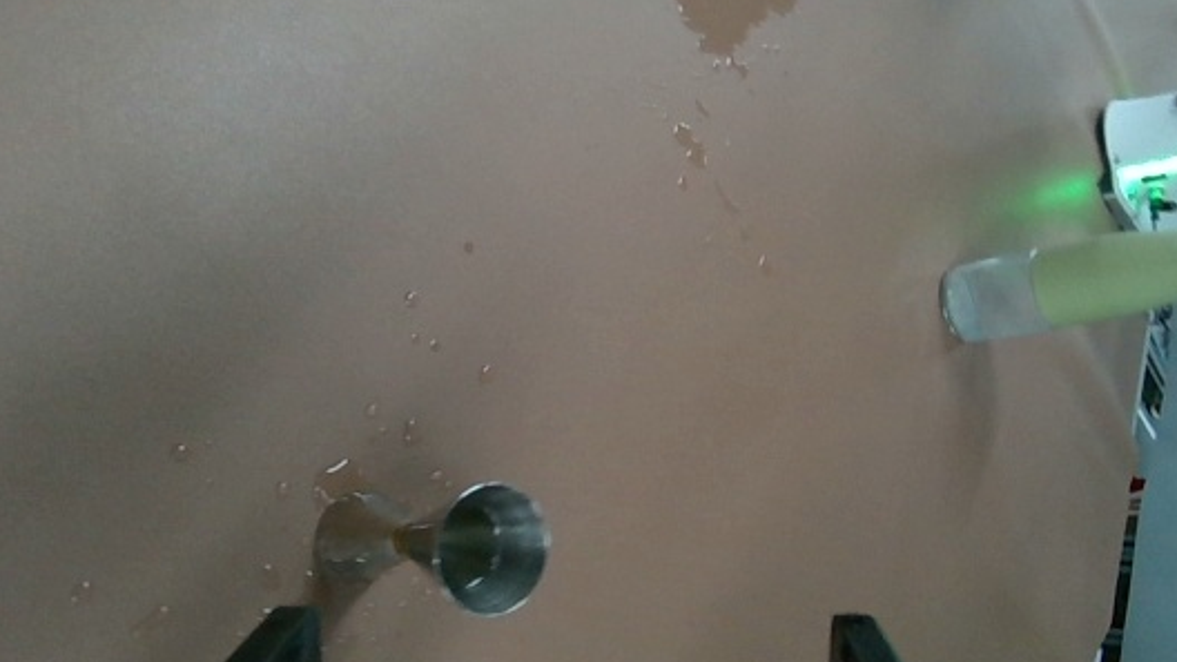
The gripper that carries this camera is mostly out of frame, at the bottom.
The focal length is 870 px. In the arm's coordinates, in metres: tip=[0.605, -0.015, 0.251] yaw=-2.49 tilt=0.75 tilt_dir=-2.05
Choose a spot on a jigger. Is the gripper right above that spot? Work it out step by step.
Jigger: at (482, 544)
Going straight down, the gripper lands at: (213, 585)
Gap right in the image ≈ 0.065 m
Gap up in the image ≈ 0.016 m
Image right, in the arm's axes = (cos(yaw), sin(yaw)) = (cos(-2.49), sin(-2.49)) = (-0.795, -0.606)
Image up, in the arm's axes = (-sin(yaw), cos(yaw)) = (0.606, -0.795)
Move = gap right · image right + gap up · image up = 0.065 · (-0.795, -0.606) + 0.016 · (0.606, -0.795) = (-0.042, -0.052) m
New position = tip + move = (0.605, -0.015) + (-0.042, -0.052) = (0.563, -0.067) m
Distance to move = √((-0.042)² + (-0.052)²) = 0.067 m
Lined up (within 0.02 m)? 0.067 ≥ 0.02, so no
